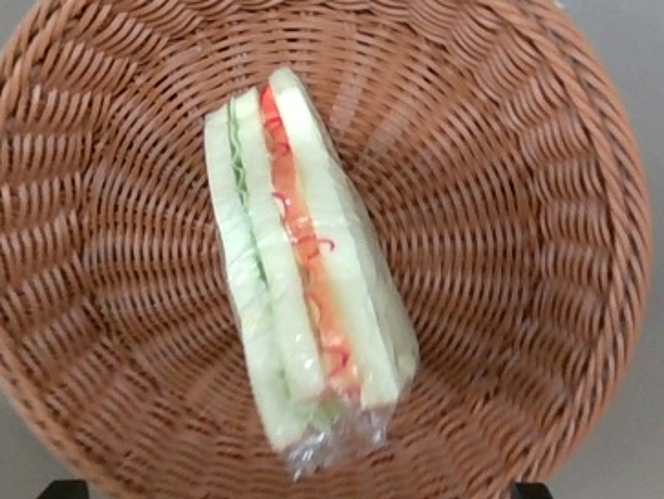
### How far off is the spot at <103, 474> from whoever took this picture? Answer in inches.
13.2

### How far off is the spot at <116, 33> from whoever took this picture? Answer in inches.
11.8

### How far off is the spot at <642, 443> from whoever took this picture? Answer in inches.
14.5

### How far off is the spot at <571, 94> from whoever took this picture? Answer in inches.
10.5

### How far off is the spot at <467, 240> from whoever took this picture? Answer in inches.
13.0

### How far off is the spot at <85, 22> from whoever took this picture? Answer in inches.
11.2

